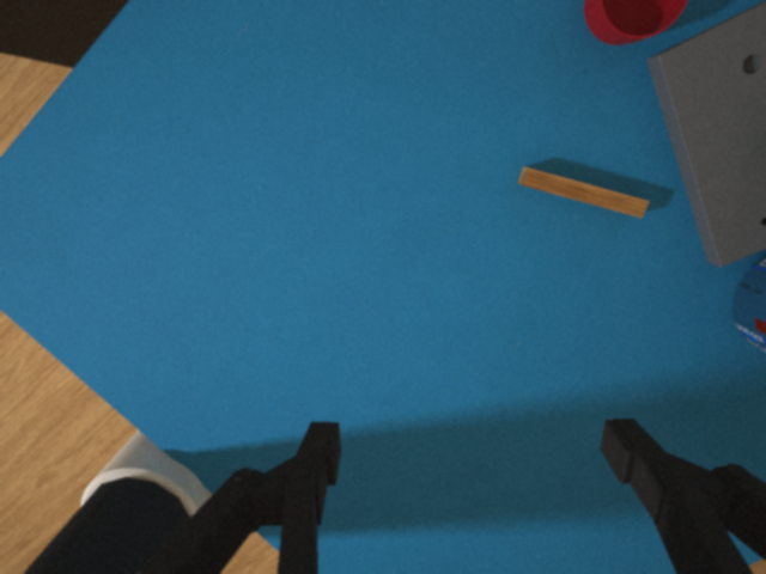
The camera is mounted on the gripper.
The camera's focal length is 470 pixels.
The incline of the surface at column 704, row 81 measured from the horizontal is 0°.
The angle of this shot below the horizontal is 72°.
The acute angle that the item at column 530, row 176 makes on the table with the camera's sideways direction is 15°.
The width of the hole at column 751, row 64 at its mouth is 0.009 m.
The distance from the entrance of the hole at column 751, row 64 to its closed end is 0.005 m.
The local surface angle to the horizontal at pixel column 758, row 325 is 90°.
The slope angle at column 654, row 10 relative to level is 1°.
